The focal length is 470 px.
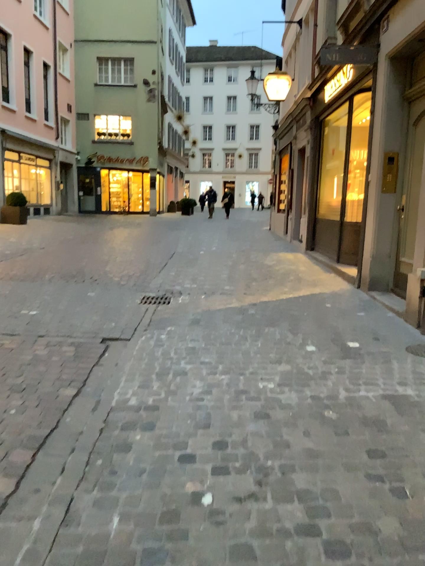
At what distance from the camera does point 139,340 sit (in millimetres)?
3855

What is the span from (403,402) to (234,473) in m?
1.25

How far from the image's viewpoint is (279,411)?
269cm

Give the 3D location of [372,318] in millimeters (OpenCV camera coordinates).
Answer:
(1519, 395, 4477)

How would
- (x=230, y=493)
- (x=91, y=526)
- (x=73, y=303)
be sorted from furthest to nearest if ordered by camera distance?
1. (x=73, y=303)
2. (x=230, y=493)
3. (x=91, y=526)

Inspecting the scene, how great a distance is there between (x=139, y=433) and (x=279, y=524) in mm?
911

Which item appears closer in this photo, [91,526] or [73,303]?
[91,526]

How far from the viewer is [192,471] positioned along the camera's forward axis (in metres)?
2.12

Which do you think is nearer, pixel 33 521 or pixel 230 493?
pixel 33 521

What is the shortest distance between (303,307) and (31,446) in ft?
10.2

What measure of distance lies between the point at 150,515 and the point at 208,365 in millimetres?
1608

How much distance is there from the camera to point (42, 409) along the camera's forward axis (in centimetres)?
267

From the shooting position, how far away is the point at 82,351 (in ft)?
11.7

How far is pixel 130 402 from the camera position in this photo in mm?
2775

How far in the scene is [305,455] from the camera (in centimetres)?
224

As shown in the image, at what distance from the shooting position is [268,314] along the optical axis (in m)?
4.59

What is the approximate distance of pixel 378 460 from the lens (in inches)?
87.0

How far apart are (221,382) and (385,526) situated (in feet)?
4.81

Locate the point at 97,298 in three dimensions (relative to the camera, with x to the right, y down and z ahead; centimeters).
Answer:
(-115, 22, 477)

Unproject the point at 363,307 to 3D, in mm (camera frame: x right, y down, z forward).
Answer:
(1535, 310, 4789)

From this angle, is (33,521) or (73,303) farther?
(73,303)

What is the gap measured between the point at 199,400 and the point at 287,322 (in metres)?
1.77

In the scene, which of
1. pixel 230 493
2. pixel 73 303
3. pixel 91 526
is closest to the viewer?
pixel 91 526
